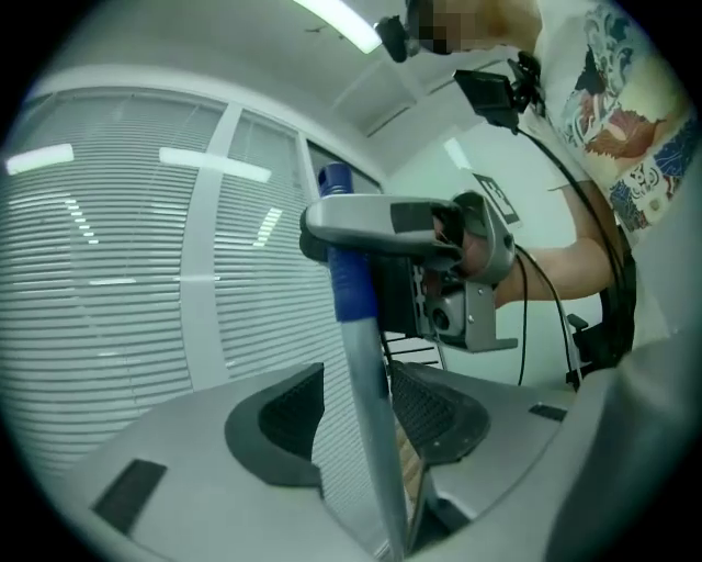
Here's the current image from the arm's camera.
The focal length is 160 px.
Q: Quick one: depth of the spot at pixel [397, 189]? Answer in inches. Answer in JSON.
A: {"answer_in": 59.1}
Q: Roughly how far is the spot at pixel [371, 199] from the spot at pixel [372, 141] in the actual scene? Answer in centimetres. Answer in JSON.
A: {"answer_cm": 305.9}
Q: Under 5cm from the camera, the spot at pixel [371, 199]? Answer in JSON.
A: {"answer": false}
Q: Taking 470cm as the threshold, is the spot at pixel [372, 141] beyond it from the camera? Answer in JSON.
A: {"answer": false}
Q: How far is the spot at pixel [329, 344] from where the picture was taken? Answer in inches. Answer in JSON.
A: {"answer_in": 22.7}
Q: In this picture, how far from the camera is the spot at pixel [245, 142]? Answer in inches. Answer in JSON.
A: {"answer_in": 22.7}
